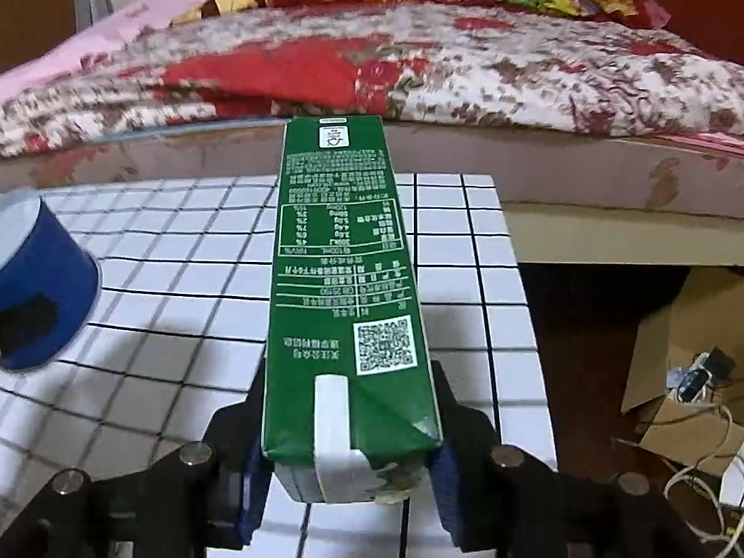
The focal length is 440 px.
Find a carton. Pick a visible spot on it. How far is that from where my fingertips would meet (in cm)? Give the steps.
Where the fingertips would meet: at (351, 377), depth: about 12.9 cm
Carton: at (352, 426), depth: about 8.6 cm
Ahead = object depth - fingertip depth = 8.6 - 12.9 = -4.3 cm
Right of the fingertips: about 0.0 cm
Down from the fingertips: about -0.1 cm
Straight-line distance = sqrt(ahead^2 + right^2 + down^2) = sqrt((-4.3)^2 + 0.0^2 + (-0.1)^2) = 4.3 cm
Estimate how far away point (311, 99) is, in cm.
45.6
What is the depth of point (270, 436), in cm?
8.4
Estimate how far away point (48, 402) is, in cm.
23.2
